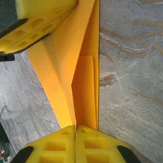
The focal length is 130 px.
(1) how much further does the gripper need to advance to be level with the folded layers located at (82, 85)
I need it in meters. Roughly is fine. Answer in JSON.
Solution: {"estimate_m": 0.01}
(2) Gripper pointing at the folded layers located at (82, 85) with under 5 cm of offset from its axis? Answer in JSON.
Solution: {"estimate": true}
